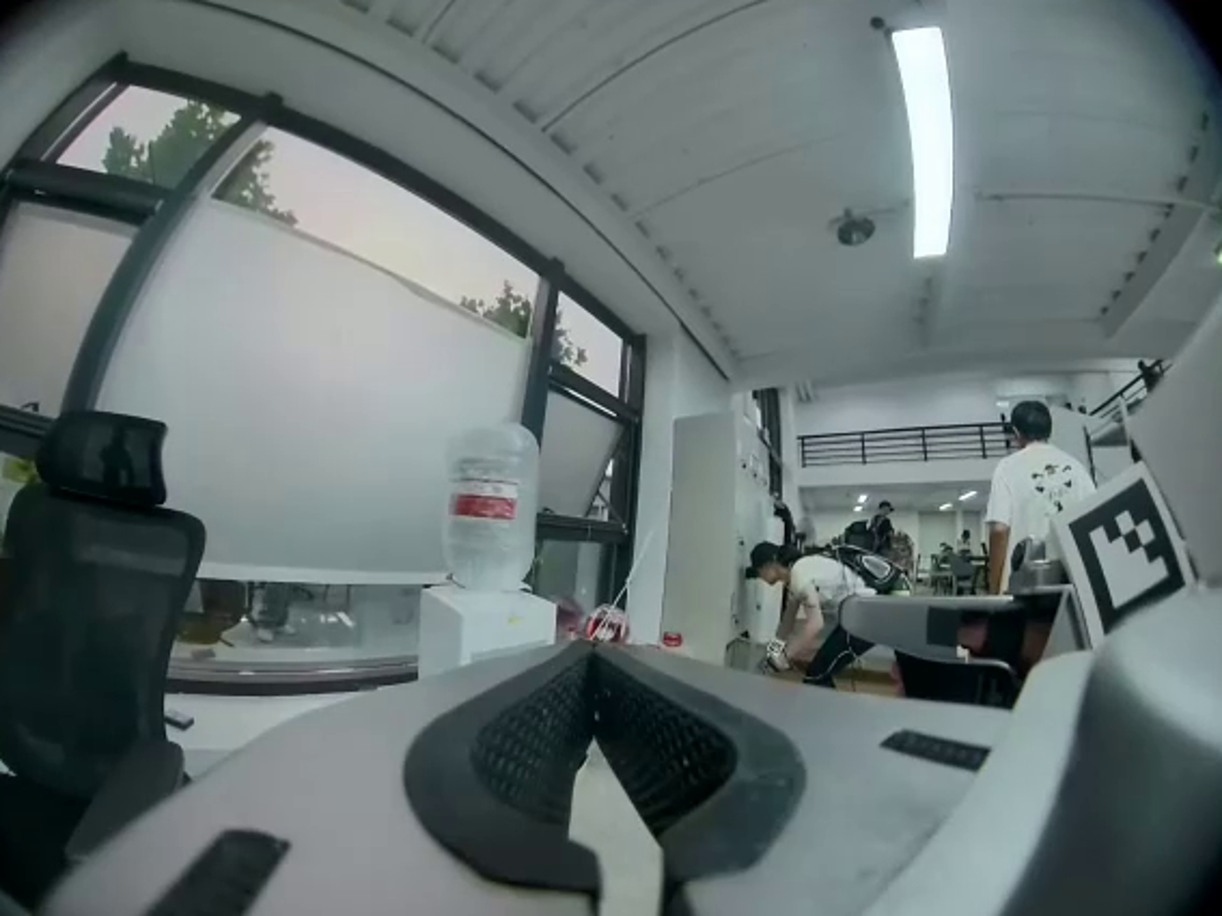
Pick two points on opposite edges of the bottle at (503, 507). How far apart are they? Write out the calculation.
True size ≈ 23.1 cm
Edge pixels: (448, 505), (534, 509)
Size in pixels = √((534 − 448)² + (509 − 505)²) = 86 px
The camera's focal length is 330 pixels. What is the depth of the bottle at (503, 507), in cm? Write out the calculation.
Depth = focal length × true size / size in pixels = 330 × 23.1 / 86 = 88.6 cm
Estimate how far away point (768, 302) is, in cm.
216.7
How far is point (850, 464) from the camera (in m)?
6.24
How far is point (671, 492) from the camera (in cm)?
201.0
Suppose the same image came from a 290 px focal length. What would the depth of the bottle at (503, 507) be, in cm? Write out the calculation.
Depth = focal length × true size / size in pixels = 290 × 23.1 / 86 = 77.9 cm
